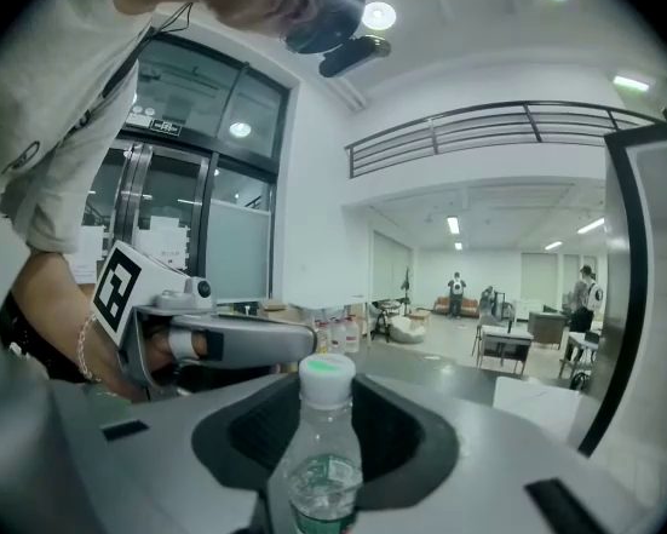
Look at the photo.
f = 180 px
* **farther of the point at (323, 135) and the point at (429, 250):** point at (429, 250)
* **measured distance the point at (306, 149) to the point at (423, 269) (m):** 6.16
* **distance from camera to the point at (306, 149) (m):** 2.68
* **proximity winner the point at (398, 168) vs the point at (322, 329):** point at (322, 329)
